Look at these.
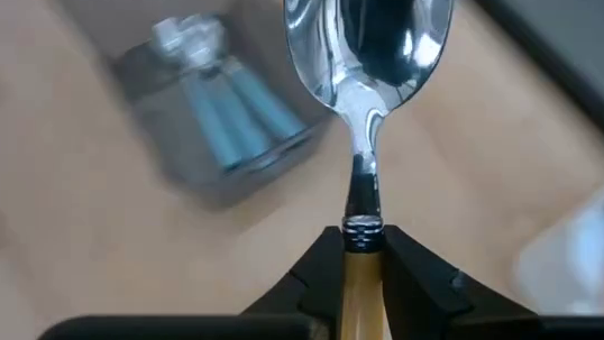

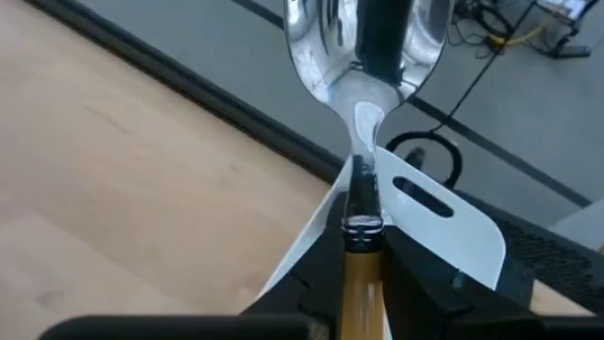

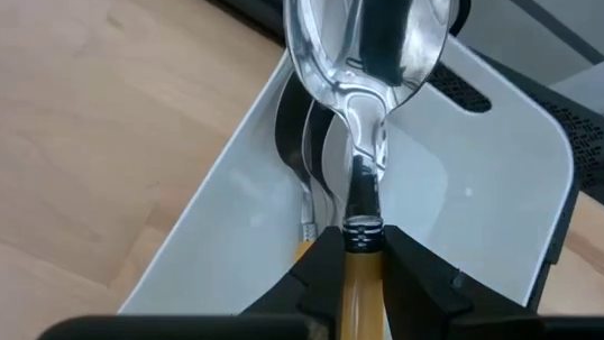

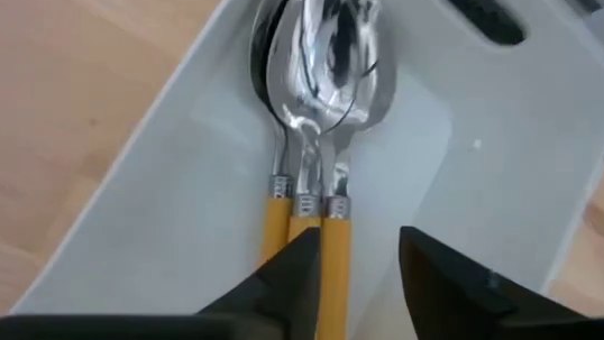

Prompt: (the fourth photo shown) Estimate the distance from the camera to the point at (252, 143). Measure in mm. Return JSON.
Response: {"answer_mm": 166}

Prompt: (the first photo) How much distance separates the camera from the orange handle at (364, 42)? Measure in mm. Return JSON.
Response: {"answer_mm": 110}

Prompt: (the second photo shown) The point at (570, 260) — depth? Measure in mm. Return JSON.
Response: {"answer_mm": 708}

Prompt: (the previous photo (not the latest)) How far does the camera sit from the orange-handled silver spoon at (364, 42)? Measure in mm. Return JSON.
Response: {"answer_mm": 113}

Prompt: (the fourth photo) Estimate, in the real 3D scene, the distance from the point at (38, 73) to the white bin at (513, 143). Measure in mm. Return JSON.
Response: {"answer_mm": 193}

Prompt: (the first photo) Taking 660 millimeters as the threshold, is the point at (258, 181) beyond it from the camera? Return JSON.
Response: {"answer": false}

